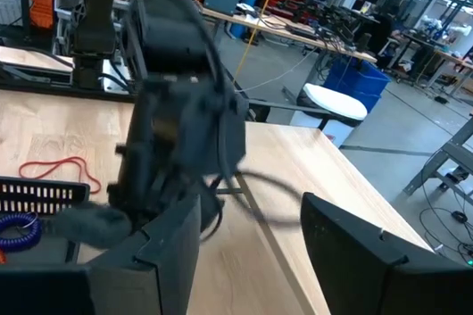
> How far is the fingertip position from the purple coil at (25, 220)? No need to be exact.
34 centimeters
